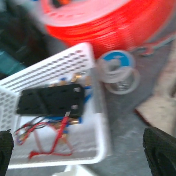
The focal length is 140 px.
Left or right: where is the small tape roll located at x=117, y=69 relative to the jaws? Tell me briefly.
Right!

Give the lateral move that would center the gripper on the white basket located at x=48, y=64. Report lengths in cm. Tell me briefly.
Maybe 6 centimeters left.

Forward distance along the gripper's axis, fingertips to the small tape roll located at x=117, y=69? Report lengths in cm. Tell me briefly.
16 centimeters or so.

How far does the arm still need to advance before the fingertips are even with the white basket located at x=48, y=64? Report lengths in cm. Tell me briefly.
24 centimeters forward.

